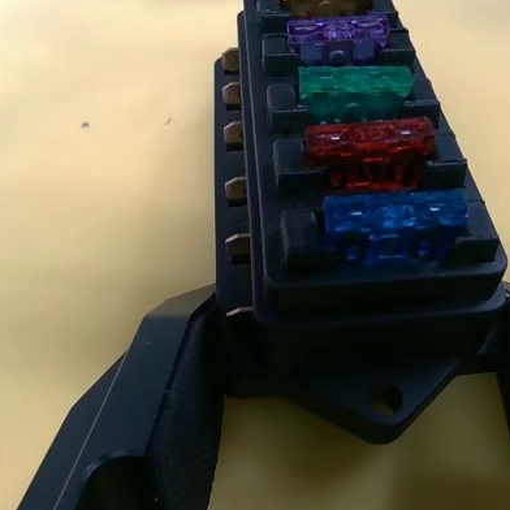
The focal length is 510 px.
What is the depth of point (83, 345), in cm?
10.0
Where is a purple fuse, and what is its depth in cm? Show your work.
Location: (342, 40)
Edge pixels: (289, 44), (386, 37)
Span in the image = sqrt((386 - 289)^2 + (44 - 37)^2) = 97 px
Physical span: about 2.0 cm
Distance = focal length * physical span / span in the image = 510 * 2.0 / 97 = 10.5 cm
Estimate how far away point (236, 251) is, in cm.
8.9
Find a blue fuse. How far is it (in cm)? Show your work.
Location: (375, 229)
Edge pixels: (326, 231), (466, 225)
Span in the image = sqrt((466 - 326)^2 + (231 - 225)^2) = 140 px
Physical span: about 2.0 cm
Distance = focal length * physical span / span in the image = 510 * 2.0 / 140 = 7.3 cm
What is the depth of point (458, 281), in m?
0.075
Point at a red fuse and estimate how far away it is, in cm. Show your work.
Location: (363, 155)
Edge pixels: (308, 160), (432, 151)
Span in the image = sqrt((432 - 308)^2 + (160 - 151)^2) = 124 px
Physical span: about 2.1 cm
Distance = focal length * physical span / span in the image = 510 * 2.1 / 124 = 8.6 cm
